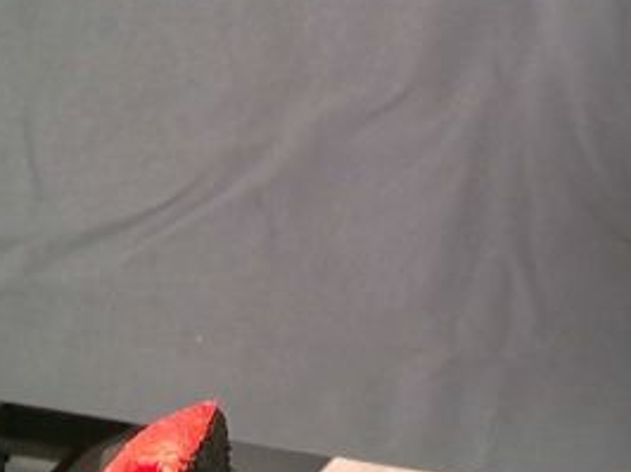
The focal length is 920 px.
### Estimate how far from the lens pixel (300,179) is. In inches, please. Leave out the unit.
11.7

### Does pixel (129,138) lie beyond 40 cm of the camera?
No

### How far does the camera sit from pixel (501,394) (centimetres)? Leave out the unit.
31.9

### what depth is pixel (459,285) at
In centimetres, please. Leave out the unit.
30.6

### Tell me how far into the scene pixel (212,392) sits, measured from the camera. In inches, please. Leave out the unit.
13.0

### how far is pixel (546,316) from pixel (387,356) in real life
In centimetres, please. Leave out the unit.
5.6

